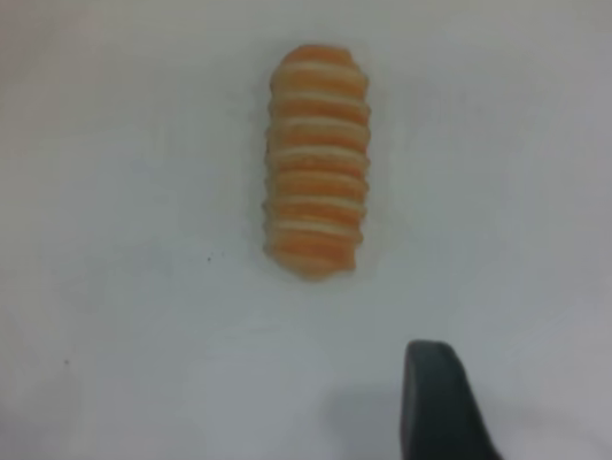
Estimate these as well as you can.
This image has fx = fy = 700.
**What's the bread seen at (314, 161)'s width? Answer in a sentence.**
The bread seen at (314, 161) measures 62 mm across.

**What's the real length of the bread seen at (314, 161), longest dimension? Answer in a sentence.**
The true length of the bread seen at (314, 161), not its pixel size, is 145 mm.

